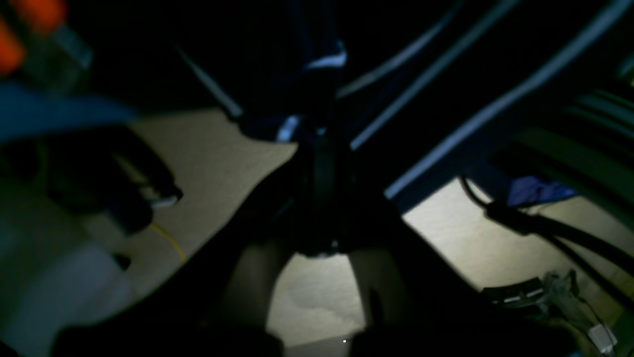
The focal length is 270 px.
(1) Between the point at (483, 174) and the point at (580, 169), what's the distance (inches)?
Solution: 3.2
(2) What's the extra depth of the point at (511, 182) beyond the point at (580, 169) (inches)?
Solution: 1.8
(3) Give me the direct distance from the point at (511, 182) to the point at (544, 154). Report lengths in inches.
Solution: 1.4
(4) Give me the depth of the point at (50, 65). Report lengths in inches.
Solution: 3.2
(5) Need depth of the point at (37, 45) from the camera. Report lengths in inches.
Solution: 3.0
(6) What distance is the point at (20, 48) from the camera at (inches)?
Solution: 2.9
(7) What depth would a depth sensor at the camera report for the point at (483, 174) (inches)?
Solution: 10.7
(8) How much distance separates the camera from the point at (544, 154) (inches)?
Solution: 8.6
